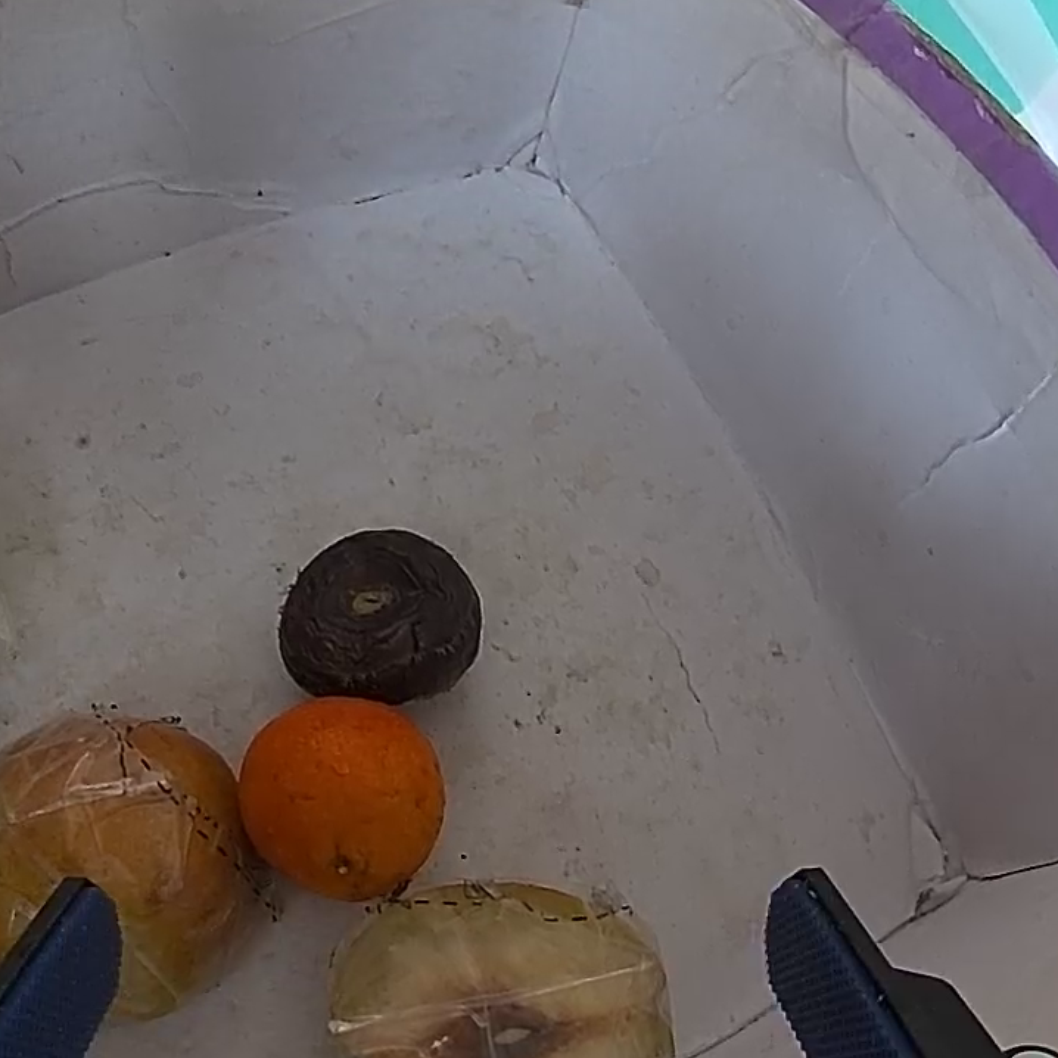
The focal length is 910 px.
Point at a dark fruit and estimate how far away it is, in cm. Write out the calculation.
Location: (379, 618)
Edge pixels: (285, 603), (481, 628)
Size in the image = √((481 − 285)² + (628 − 603)²) = 198 px
Physical size ≈ 4.0 cm
Depth = focal length × physical size ÷ size in the image = 910 × 4.0 ÷ 198 = 18.4 cm
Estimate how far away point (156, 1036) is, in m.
0.17
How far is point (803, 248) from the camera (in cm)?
18.5
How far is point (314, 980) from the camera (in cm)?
17.7
